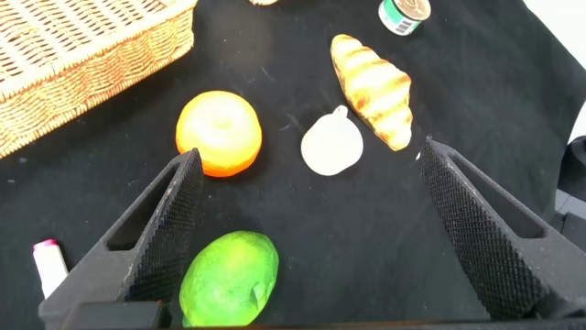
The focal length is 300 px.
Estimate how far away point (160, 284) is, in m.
0.084
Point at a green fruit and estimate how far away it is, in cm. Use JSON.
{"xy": [231, 276], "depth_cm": 20.0}
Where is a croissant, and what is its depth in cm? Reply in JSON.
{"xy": [375, 83], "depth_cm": 32.8}
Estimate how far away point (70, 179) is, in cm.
23.8
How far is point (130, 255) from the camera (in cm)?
7.3
